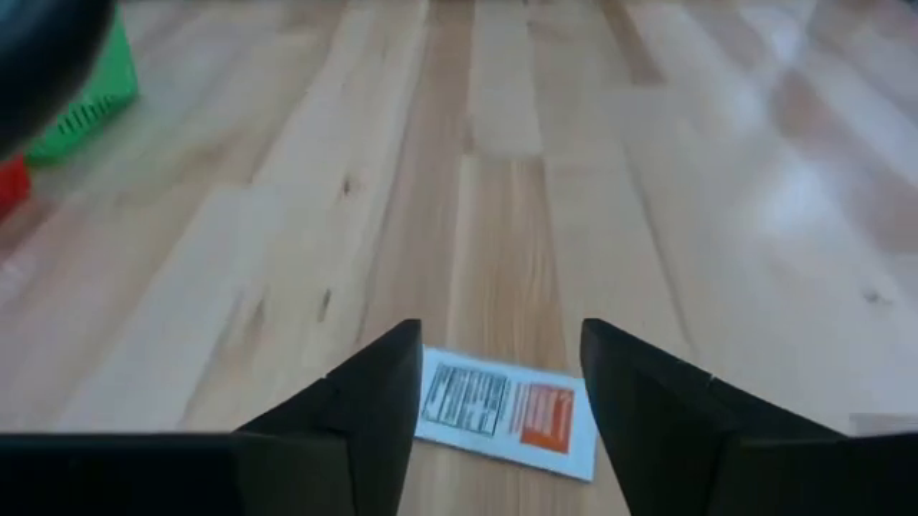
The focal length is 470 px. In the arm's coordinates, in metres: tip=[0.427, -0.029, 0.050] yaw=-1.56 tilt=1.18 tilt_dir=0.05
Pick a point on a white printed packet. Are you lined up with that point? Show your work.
White printed packet: at (505, 410)
Going straight down, the gripper lands at: (509, 446)
Gap right in the picture ~ -0.001 m
Gap up in the picture ~ 0.011 m
Picture right, in the arm's axes = (cos(yaw), sin(yaw)) = (cos(-1.56), sin(-1.56)) = (0.011, -1.000)
Picture up, in the arm's axes = (-sin(yaw), cos(yaw)) = (1.000, 0.011)
Move = gap right * picture right + gap up * picture up = -0.001 * (0.011, -1.000) + 0.011 * (1.000, 0.011) = (0.011, 0.001) m
New position = tip + move = (0.427, -0.029) + (0.011, 0.001) = (0.438, -0.028) m
Distance to move = sqrt(0.011**2 + 0.001**2) = 0.011 m
Lined up (within 0.02 m)? 0.011 < 0.02, so yes
